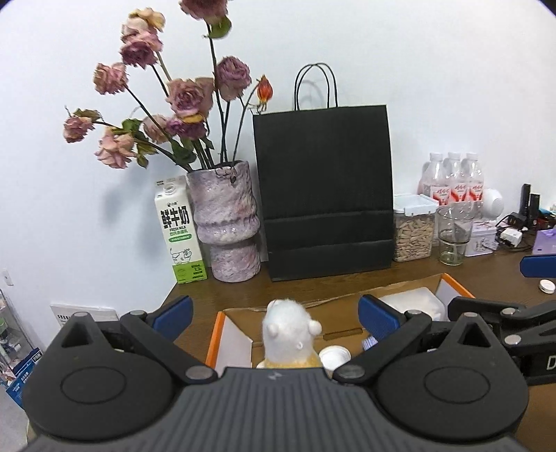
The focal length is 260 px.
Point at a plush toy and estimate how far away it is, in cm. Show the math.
Pixel: (290, 330)
Endpoints: (262, 333), (319, 333)
Size in pixels = 319 - 262 = 57 px
Real size ≈ 5.5 cm
Depth = focal length × real size / size in pixels = 260 × 5.5 / 57 = 25.1 cm
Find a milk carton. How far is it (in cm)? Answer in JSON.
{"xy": [172, 203], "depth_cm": 50.7}
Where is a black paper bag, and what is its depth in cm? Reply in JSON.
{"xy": [323, 163], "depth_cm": 45.9}
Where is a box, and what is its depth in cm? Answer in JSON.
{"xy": [481, 242], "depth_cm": 46.5}
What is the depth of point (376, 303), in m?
0.121
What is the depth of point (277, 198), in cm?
48.4
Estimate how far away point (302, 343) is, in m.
0.235
